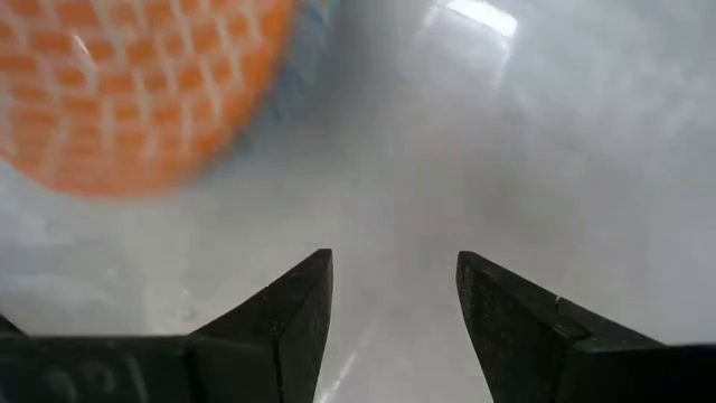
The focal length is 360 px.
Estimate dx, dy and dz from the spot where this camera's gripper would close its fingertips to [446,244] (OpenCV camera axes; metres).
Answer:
(0.018, -0.005, 0.023)

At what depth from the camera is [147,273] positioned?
0.176m

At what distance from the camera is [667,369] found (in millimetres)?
40

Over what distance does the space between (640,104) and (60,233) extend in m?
0.254

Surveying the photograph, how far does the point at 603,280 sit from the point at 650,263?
0.014m

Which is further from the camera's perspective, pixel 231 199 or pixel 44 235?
pixel 44 235

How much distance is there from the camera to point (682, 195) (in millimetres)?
109

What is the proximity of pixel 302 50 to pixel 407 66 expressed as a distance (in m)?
0.040

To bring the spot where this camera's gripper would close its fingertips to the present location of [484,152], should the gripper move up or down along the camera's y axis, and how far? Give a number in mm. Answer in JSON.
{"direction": "up", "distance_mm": 36}

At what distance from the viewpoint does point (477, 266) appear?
0.092m

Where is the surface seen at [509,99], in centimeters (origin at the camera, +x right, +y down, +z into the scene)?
(4.5, -3.4, 11.8)

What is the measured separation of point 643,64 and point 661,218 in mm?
46

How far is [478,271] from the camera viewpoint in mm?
89

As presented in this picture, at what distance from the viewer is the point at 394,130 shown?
0.130 m

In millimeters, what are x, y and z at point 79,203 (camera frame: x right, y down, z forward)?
(-141, -2, 179)

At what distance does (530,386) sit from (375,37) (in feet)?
0.366

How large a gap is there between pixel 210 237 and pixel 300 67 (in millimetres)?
82

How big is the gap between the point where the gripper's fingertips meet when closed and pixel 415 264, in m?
0.029

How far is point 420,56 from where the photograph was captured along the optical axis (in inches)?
4.84

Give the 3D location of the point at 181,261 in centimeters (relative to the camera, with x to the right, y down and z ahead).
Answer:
(-8.5, 2.5, 16.8)

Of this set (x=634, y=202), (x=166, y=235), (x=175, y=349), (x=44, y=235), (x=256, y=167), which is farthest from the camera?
(x=44, y=235)

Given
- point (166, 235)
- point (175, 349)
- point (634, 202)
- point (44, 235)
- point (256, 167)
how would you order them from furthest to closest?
point (44, 235) > point (166, 235) > point (256, 167) > point (634, 202) > point (175, 349)

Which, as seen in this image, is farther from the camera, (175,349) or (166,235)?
(166,235)

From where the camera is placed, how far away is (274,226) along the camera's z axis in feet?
0.496

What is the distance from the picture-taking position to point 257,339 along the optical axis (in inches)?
2.38

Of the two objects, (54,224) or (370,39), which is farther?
(54,224)

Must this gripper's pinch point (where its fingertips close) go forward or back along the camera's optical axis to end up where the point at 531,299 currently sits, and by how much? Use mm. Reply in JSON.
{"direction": "back", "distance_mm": 35}
